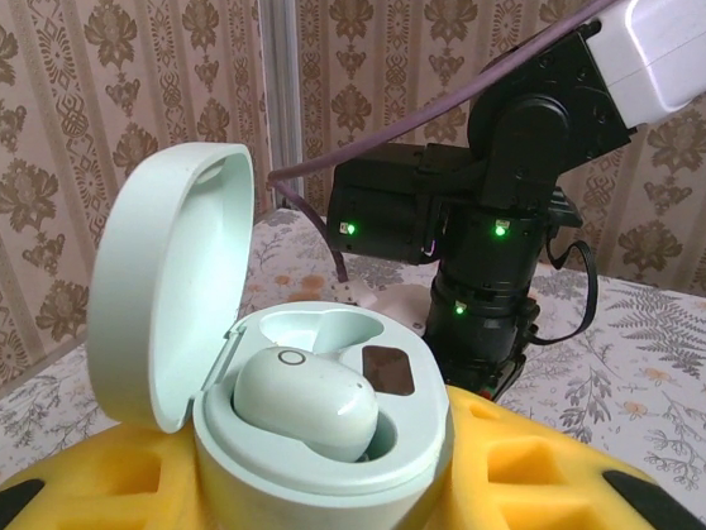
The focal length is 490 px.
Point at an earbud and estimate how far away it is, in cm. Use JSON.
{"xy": [295, 394], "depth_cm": 6.6}
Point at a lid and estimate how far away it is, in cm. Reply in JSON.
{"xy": [208, 187], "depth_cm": 9.3}
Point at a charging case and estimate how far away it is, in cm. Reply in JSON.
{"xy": [171, 347], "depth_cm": 8.0}
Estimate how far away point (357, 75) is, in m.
0.726
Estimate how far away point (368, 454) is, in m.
0.070
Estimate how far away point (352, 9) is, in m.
0.688
